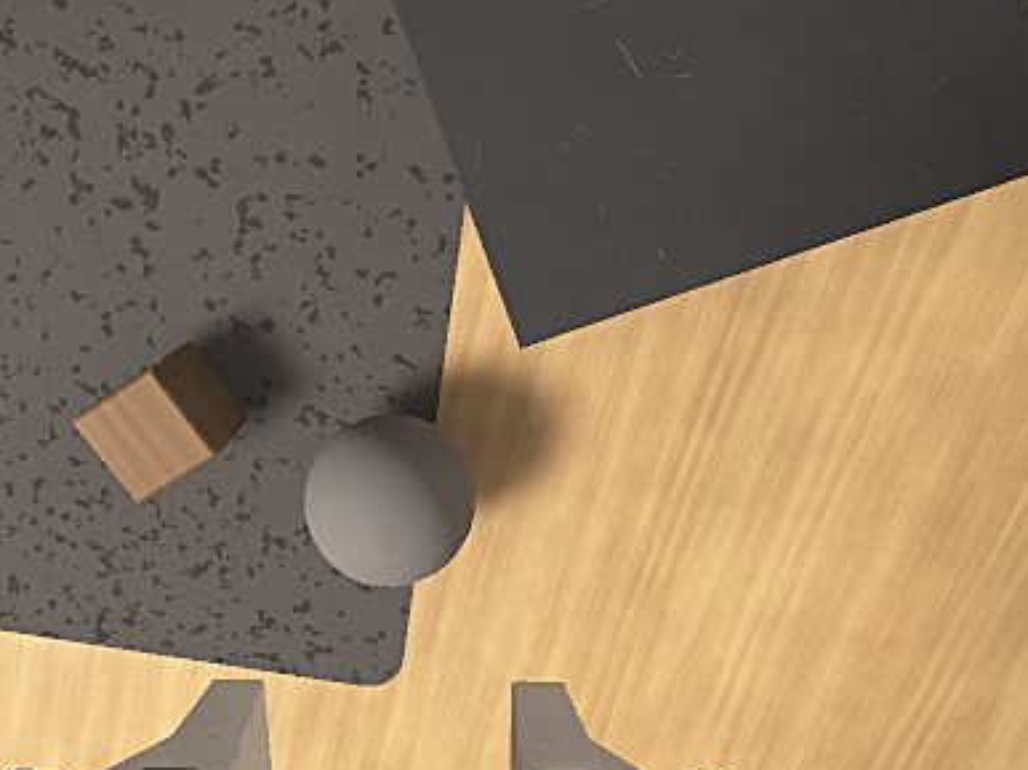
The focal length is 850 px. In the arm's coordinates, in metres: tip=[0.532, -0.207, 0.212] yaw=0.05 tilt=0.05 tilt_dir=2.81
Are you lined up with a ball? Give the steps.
Ball: at (390, 499)
Going straight down, the gripper lands at: (468, 343)
Offset right in the picture ≈ -0.021 m
Offset up in the picture ≈ -0.033 m
Picture right, in the arm's axes = (cos(yaw), sin(yaw)) = (cos(0.05), sin(0.05)) = (0.999, 0.050)
Picture up, in the arm's axes = (-sin(yaw), cos(yaw)) = (-0.050, 0.999)
Move = offset right × picture right + offset up × picture up = -0.021 × (0.999, 0.050) + (-0.033) × (-0.050, 0.999) = (-0.019, -0.034) m
New position = tip + move = (0.532, -0.207) + (-0.019, -0.034) = (0.513, -0.241) m
Length of the move = √((-0.019)² + (-0.034)²) = 0.039 m
Lined up (within 0.02 m)? 0.039 ≥ 0.02, so no
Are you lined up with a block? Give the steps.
Block: at (163, 422)
Going straight down, the gripper lands at: (468, 343)
Offset right in the picture ≈ -0.096 m
Offset up in the picture ≈ -0.018 m
Picture right, in the arm's axes = (cos(yaw), sin(yaw)) = (cos(0.05), sin(0.05)) = (0.999, 0.050)
Picture up, in the arm's axes = (-sin(yaw), cos(yaw)) = (-0.050, 0.999)
Move = offset right × picture right + offset up × picture up = -0.096 × (0.999, 0.050) + (-0.018) × (-0.050, 0.999) = (-0.095, -0.023) m
New position = tip + move = (0.532, -0.207) + (-0.095, -0.023) = (0.437, -0.230) m
Length of the move = √((-0.095)² + (-0.023)²) = 0.098 m
Lined up (within 0.02 m)? 0.098 ≥ 0.02, so no
